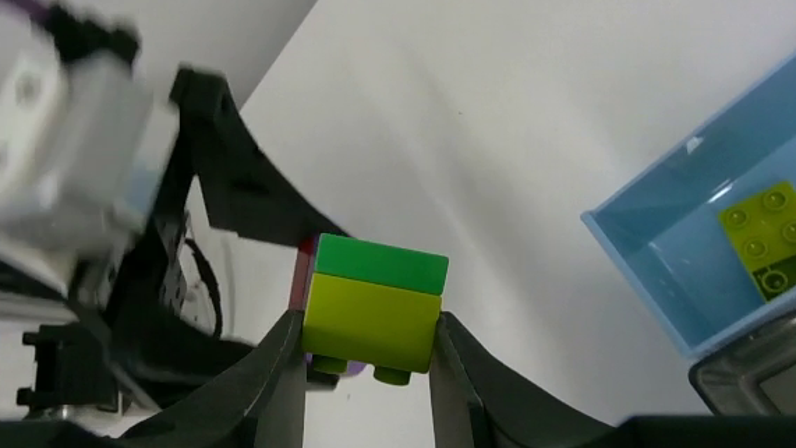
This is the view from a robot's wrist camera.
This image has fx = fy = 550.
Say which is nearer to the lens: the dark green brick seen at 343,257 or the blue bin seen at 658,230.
The dark green brick is nearer the lens.
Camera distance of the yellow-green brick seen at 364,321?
Somewhere near 13 centimeters.
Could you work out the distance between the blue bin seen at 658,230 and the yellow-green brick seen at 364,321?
22 centimeters or so.
